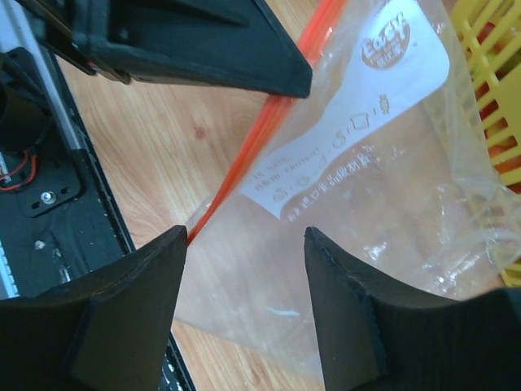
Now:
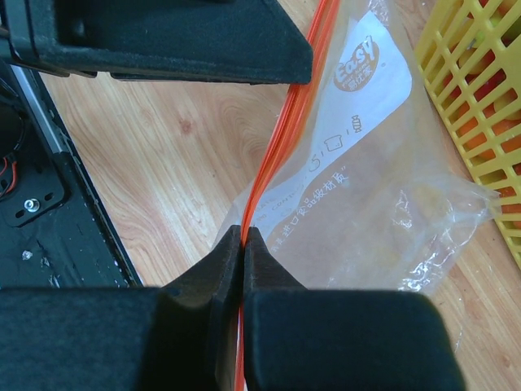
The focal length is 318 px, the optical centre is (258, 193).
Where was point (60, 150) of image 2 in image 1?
[78, 147]
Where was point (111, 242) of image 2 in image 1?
[121, 238]
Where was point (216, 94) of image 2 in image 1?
[230, 104]
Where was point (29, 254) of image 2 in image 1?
[42, 244]
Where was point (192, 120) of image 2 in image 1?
[206, 127]
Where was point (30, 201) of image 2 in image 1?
[47, 194]
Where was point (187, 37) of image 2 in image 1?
moved
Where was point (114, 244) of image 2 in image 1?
[123, 240]
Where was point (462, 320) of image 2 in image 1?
hidden
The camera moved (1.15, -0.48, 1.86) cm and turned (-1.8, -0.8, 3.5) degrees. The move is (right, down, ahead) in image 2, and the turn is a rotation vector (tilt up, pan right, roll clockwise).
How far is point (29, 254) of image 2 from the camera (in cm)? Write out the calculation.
In image 1: (42, 244)
Lens distortion: small
Without the rotation = (42, 244) rotated by (1.8, 0.8, -3.5) degrees = (53, 246)
Shift in x = 53 - 29 = 24 px
Pixels from centre = 53 - 258 = -205 px
Depth = (focal length * move right - pixels from centre * move ahead) / shift = (318 * 1.15 - (-205) * 1.86) / 24 = (365.7 - (-381.3)) / 24 = 747 / 24 = 31.1 cm
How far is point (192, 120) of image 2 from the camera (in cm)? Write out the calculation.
In image 1: (206, 127)
Lens distortion: small
Without the rotation = (206, 127) rotated by (1.8, 0.8, -3.5) degrees = (206, 120)
Shift in x = 206 - 192 = 14 px
Pixels from centre = 206 - 258 = -52 px
Depth = (focal length * move right - pixels from centre * move ahead) / shift = (318 * 1.15 - (-52) * 1.86) / 14 = (365.7 - (-96.72)) / 14 = 462.42 / 14 = 33.0 cm
